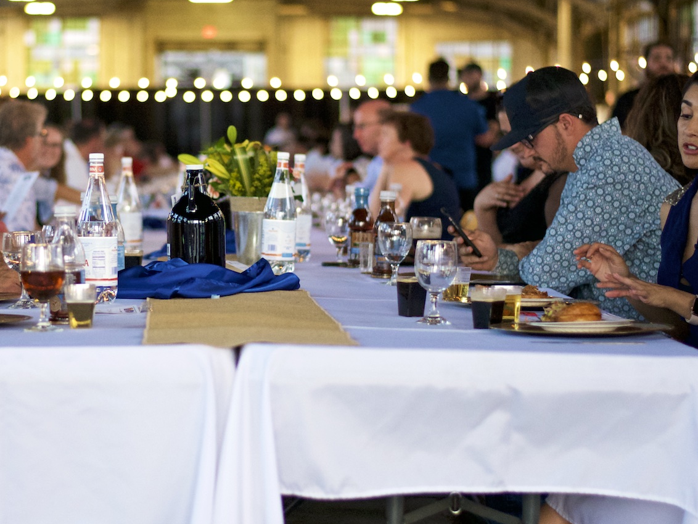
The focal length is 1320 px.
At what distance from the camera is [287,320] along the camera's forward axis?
219 cm

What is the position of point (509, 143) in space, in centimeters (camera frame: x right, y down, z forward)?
(39, -29, 328)

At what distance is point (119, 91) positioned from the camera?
2338 centimetres

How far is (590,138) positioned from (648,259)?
339mm

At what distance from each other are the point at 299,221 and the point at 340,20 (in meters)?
25.9

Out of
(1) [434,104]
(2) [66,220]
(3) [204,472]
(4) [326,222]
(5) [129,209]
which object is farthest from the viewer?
(1) [434,104]

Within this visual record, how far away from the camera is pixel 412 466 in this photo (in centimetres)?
198

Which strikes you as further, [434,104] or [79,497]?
[434,104]

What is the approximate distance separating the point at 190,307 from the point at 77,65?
27027 millimetres

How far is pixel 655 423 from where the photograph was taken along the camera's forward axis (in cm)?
201

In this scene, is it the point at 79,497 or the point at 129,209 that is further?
the point at 129,209

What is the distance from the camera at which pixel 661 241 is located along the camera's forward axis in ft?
9.90

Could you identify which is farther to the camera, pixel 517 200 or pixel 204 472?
pixel 517 200

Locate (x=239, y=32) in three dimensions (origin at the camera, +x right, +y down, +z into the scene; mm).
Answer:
(-2386, -5008, 28480)

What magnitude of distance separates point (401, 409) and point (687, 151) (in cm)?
123

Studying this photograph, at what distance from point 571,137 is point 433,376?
1.43 metres

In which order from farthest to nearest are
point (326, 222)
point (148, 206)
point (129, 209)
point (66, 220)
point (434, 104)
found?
point (434, 104)
point (148, 206)
point (326, 222)
point (129, 209)
point (66, 220)

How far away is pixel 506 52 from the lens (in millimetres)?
29378

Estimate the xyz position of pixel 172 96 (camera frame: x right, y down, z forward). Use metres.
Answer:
(-3.22, -3.01, 23.72)

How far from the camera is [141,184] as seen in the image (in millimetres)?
9149

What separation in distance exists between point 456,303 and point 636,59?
20.9 metres

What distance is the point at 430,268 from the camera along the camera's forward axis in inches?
93.8

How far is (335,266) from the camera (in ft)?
11.8
